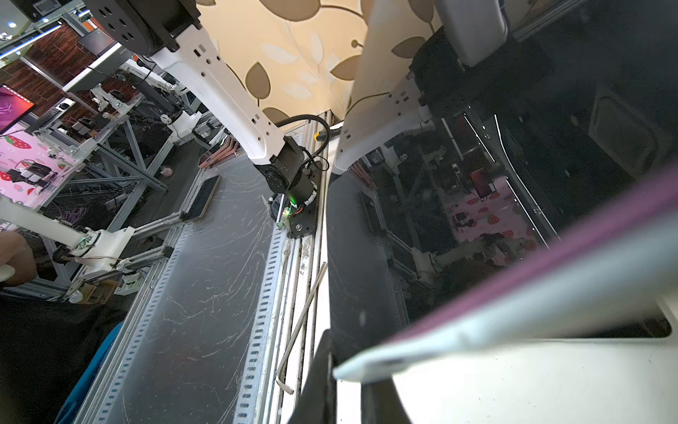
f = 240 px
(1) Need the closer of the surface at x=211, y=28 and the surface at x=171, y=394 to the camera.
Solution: the surface at x=171, y=394
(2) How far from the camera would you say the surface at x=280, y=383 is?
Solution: roughly 35.3 cm
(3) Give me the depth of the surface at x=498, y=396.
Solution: roughly 25.3 cm
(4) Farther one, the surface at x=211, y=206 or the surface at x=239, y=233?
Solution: the surface at x=211, y=206
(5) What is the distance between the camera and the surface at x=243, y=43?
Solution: roughly 60.1 cm
